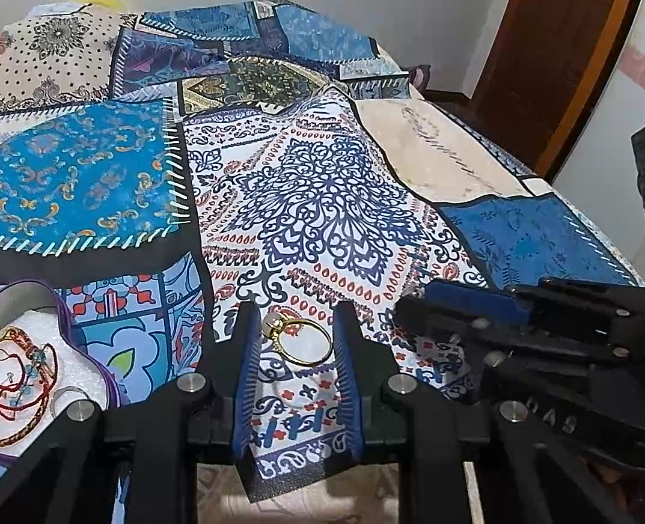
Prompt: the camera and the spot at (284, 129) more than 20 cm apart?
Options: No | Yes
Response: Yes

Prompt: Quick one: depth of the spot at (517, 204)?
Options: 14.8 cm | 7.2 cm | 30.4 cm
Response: 30.4 cm

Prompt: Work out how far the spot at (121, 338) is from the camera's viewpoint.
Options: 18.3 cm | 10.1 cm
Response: 18.3 cm

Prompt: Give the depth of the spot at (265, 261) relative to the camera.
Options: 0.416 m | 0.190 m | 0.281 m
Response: 0.190 m

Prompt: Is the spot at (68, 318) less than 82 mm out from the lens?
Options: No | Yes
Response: No

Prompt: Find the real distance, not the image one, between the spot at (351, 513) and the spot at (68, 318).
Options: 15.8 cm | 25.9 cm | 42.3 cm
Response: 15.8 cm

